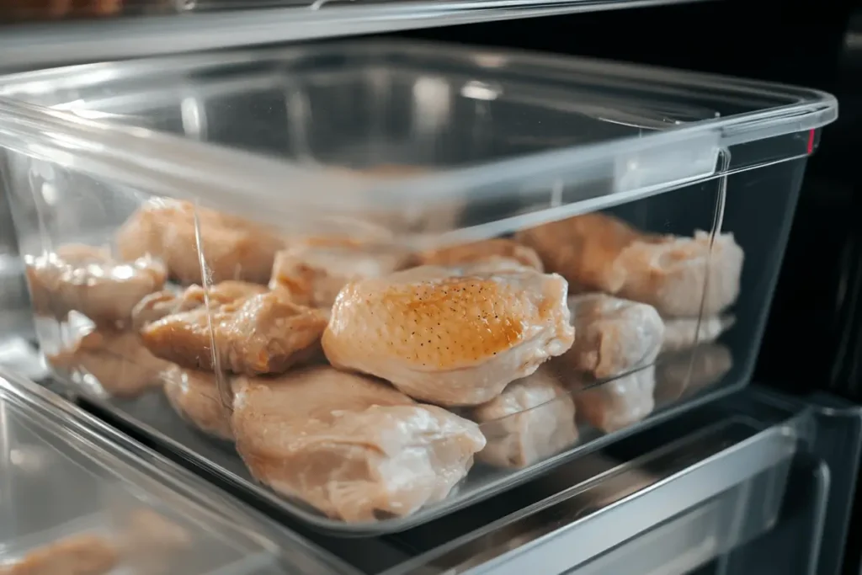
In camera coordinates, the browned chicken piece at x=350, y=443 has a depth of 469 millimeters.
